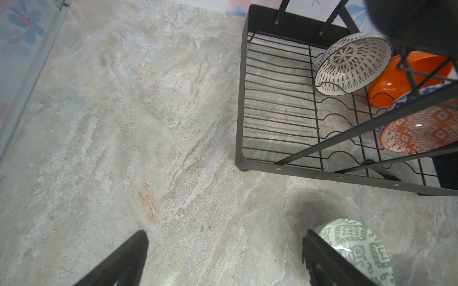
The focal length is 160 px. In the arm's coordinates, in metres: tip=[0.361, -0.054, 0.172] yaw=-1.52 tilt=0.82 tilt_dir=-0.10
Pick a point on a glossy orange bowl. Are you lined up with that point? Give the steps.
Glossy orange bowl: at (390, 85)
Where the gripper would land if lowered straight down: (209, 217)
Offset right in the image ~ 0.350 m
Offset up in the image ~ 0.227 m
Image right, in the arm's axes = (cos(yaw), sin(yaw)) = (cos(-1.52), sin(-1.52)) = (0.051, -0.999)
Image up, in the arm's axes = (-sin(yaw), cos(yaw)) = (0.999, 0.051)
Move = offset right * image right + offset up * image up = 0.350 * (0.051, -0.999) + 0.227 * (0.999, 0.051) = (0.245, -0.338) m
Target = tip + move = (0.361, -0.054) + (0.245, -0.338) = (0.606, -0.392) m
Length of the move = sqrt(0.245**2 + (-0.338)**2) = 0.417 m
Lined up (within 0.02 m)? 0.417 >= 0.02, so no
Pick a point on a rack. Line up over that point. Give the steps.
Rack: at (307, 134)
Where the gripper would land if lowered straight down: (209, 217)
Offset right in the image ~ 0.186 m
Offset up in the image ~ 0.137 m
Image right, in the arm's axes = (cos(yaw), sin(yaw)) = (cos(-1.52), sin(-1.52)) = (0.051, -0.999)
Image up, in the arm's axes = (-sin(yaw), cos(yaw)) = (0.999, 0.051)
Move = offset right * image right + offset up * image up = 0.186 * (0.051, -0.999) + 0.137 * (0.999, 0.051) = (0.146, -0.179) m
Target = tip + move = (0.361, -0.054) + (0.146, -0.179) = (0.507, -0.233) m
Length of the move = sqrt(0.146**2 + (-0.179)**2) = 0.231 m
Already lined up (within 0.02 m)? 0.231 >= 0.02, so no
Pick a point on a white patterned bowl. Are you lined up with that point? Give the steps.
White patterned bowl: at (353, 62)
Where the gripper would land if lowered straight down: (209, 217)
Offset right in the image ~ 0.267 m
Offset up in the image ~ 0.262 m
Image right, in the arm's axes = (cos(yaw), sin(yaw)) = (cos(-1.52), sin(-1.52)) = (0.051, -0.999)
Image up, in the arm's axes = (-sin(yaw), cos(yaw)) = (0.999, 0.051)
Move = offset right * image right + offset up * image up = 0.267 * (0.051, -0.999) + 0.262 * (0.999, 0.051) = (0.275, -0.253) m
Target = tip + move = (0.361, -0.054) + (0.275, -0.253) = (0.636, -0.307) m
Length of the move = sqrt(0.275**2 + (-0.253)**2) = 0.374 m
Lined up (within 0.02 m)? 0.374 >= 0.02, so no
